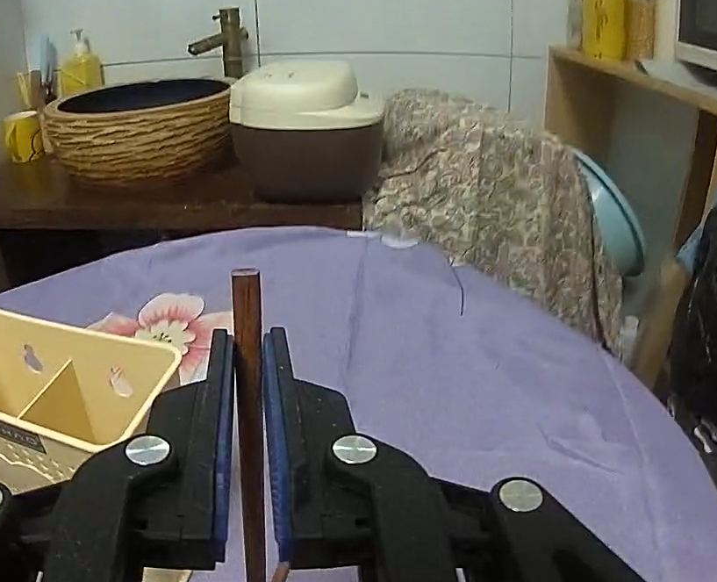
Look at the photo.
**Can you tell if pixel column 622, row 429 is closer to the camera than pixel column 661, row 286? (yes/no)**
yes

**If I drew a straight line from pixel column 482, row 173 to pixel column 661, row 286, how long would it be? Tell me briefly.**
About 19.4 inches.

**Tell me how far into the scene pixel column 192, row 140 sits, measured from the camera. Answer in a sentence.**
I'd say 32.7 inches.

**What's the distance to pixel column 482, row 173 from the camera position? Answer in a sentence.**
The depth is 31.1 inches.

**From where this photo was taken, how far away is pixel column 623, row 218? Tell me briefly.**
Estimated at 38.8 inches.

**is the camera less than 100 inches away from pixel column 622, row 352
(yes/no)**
yes

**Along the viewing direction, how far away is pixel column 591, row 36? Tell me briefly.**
About 38.1 inches from the camera.

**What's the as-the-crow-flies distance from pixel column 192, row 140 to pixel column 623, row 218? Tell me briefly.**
Straight line: 32.7 inches.

